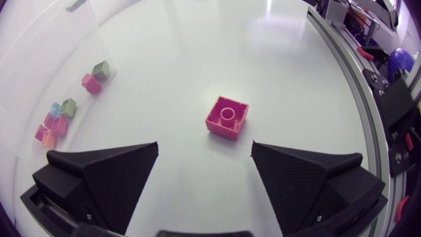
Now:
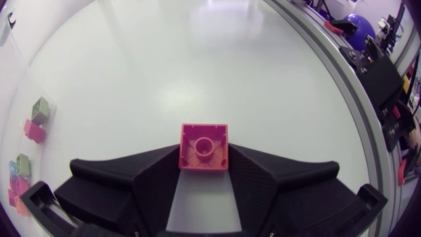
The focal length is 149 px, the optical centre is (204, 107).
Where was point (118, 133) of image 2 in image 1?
[169, 98]
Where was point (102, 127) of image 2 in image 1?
[157, 92]
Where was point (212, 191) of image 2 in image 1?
[226, 153]
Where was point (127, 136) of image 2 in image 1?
[176, 101]
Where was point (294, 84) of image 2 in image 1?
[315, 94]
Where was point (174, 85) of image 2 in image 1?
[220, 75]
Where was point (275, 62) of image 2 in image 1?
[303, 74]
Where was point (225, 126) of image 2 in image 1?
[246, 105]
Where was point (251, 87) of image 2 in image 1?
[278, 88]
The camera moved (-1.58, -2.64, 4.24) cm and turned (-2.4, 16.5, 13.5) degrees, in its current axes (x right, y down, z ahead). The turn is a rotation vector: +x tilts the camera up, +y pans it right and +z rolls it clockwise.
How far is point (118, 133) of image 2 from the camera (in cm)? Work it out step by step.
Match in image 1: (169, 98)
Lens distortion: too large to triangulate
Estimated depth ≈ 12.3 cm
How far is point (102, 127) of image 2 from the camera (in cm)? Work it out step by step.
Match in image 1: (157, 92)
Lens distortion: too large to triangulate
Estimated depth ≈ 12.6 cm
